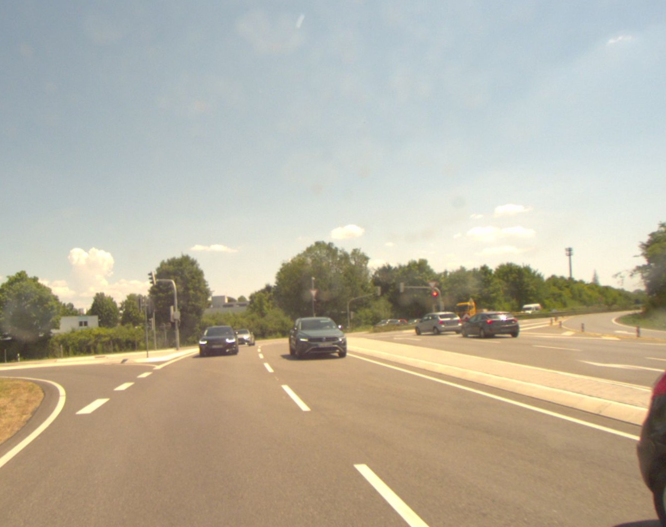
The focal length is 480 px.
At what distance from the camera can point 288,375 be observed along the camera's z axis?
1401 cm

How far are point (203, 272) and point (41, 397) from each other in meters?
61.9

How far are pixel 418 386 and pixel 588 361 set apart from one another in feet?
24.8

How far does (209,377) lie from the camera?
1301 cm

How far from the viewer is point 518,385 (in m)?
10.8

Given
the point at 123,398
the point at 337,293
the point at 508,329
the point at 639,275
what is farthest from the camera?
the point at 337,293

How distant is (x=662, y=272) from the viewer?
52.0 m

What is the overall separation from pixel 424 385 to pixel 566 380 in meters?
7.54

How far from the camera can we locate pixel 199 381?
12578 mm

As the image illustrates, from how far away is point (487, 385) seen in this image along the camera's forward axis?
10761 mm

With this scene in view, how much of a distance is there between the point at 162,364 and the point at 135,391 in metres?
8.51

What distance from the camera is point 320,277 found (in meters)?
81.9

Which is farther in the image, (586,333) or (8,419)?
(586,333)

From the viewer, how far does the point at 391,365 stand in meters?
16.0

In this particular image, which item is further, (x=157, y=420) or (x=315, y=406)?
(x=315, y=406)

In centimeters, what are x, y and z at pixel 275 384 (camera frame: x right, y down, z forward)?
(-153, 302, 1188)

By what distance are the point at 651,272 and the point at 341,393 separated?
50.8 meters

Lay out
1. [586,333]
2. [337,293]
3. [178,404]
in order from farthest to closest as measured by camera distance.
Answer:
1. [337,293]
2. [586,333]
3. [178,404]

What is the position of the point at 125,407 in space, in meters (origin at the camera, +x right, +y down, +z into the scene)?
(-4.08, 2.79, 8.59)

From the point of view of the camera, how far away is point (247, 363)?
18541 mm

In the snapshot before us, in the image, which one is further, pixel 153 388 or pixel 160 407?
pixel 153 388

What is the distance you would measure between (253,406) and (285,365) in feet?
27.6

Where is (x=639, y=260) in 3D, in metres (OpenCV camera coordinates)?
(30.22, 0.19, 60.49)
